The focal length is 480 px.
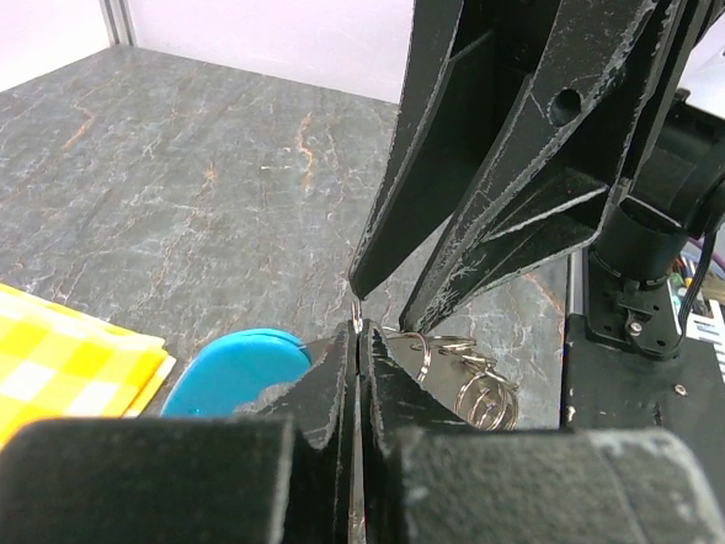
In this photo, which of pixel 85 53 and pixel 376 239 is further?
pixel 85 53

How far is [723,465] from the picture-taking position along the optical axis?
11.86 inches

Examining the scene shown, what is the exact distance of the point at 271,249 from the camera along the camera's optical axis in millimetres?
425

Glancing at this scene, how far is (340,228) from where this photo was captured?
0.453 meters

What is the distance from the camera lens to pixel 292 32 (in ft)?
2.297

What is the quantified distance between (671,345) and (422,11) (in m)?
0.339

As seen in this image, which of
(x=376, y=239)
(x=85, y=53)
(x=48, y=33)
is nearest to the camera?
(x=376, y=239)

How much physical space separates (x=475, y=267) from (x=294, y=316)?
0.764 ft

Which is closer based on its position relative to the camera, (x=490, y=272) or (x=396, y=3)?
(x=490, y=272)

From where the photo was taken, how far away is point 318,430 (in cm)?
7.3

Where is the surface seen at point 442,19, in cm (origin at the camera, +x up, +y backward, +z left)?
(7.4, -14.1, -2.4)

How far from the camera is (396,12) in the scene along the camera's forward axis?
0.638 meters

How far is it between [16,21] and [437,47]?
2.404ft

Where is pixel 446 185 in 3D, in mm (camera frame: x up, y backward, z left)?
(31, -174, -30)

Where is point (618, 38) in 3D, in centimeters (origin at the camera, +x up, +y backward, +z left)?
(5.4, -11.0, -5.9)

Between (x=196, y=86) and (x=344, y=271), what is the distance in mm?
411

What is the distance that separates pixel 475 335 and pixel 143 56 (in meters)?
0.661

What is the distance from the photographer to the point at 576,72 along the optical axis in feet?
0.386

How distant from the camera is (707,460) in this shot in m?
0.303

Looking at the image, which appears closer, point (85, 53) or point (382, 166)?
point (382, 166)

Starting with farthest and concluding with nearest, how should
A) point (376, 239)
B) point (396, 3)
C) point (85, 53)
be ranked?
point (85, 53)
point (396, 3)
point (376, 239)

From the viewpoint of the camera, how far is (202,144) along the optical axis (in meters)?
0.547

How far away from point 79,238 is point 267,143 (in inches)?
9.07
